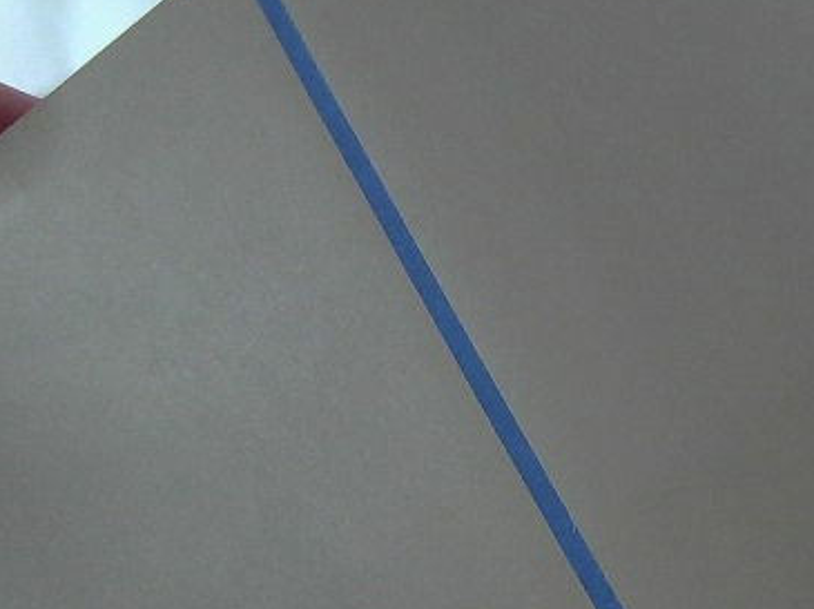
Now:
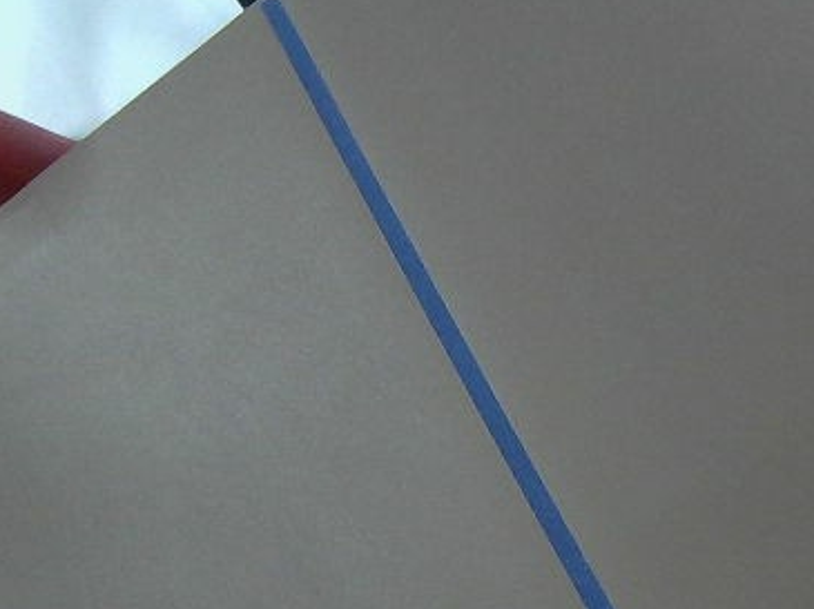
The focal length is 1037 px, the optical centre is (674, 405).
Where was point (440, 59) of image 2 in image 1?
[417, 4]
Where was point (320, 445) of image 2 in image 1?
[299, 408]
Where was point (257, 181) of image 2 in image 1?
[229, 135]
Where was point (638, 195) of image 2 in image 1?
[626, 144]
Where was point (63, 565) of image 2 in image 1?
[38, 534]
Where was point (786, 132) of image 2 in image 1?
[778, 77]
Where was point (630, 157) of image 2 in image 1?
[616, 105]
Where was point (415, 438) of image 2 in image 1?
[398, 400]
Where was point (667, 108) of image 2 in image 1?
[655, 53]
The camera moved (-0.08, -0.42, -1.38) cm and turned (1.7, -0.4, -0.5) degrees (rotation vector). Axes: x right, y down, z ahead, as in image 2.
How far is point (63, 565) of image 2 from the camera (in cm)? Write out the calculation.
In image 1: (38, 534)
Lens distortion: small
Without the rotation = (38, 534) rotated by (-1.7, 0.4, 0.5) degrees = (44, 559)
Parallax in x = 44 - 63 = -19 px
Pixels from centre = 44 - 674 = -630 px
Depth = (focal length * move right - pixels from centre * move ahead) / parallax = (1037 * (-0.08) - (-630) * (-1.38)) / (-19) = (-82.96 - 869.4) / (-19) = -952.36 / (-19) = 50.1 cm
